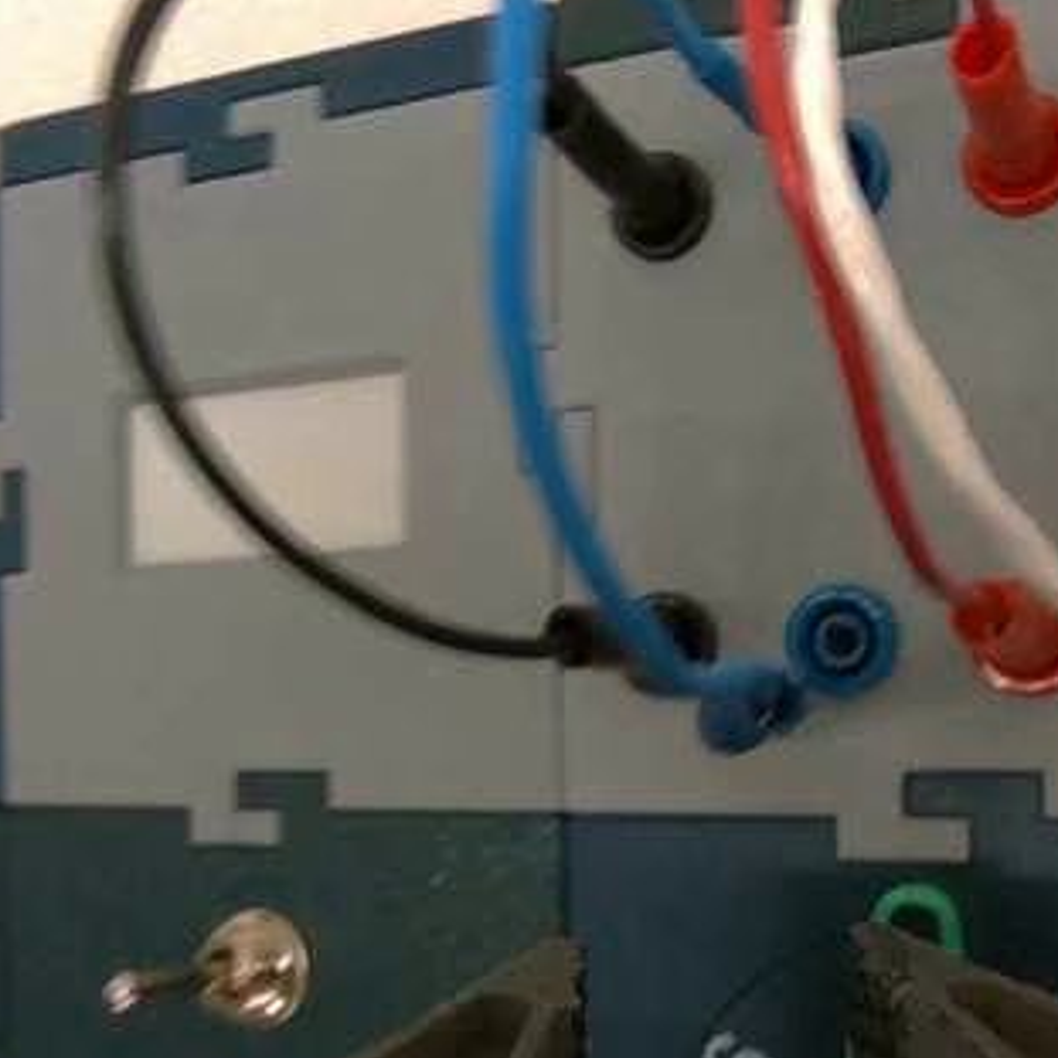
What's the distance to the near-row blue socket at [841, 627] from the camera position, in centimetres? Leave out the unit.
17.5
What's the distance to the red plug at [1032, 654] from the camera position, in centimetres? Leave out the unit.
16.5
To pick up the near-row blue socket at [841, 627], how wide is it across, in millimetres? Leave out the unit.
13
